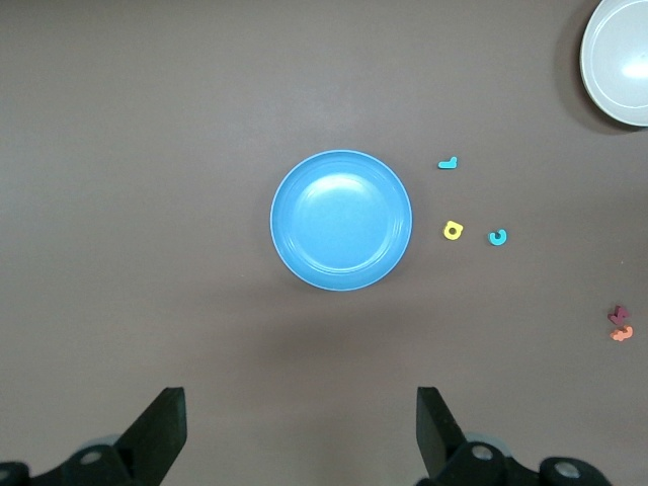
Judging by the image, how wide do you think the blue plate located at <340, 213> is?
Options: 5.0 in | 3.3 in | 12.0 in | 7.8 in
=> 7.8 in
Range to the blue plate located at <340, 213>?
Options: 22.2 in | 46.1 in
=> 22.2 in
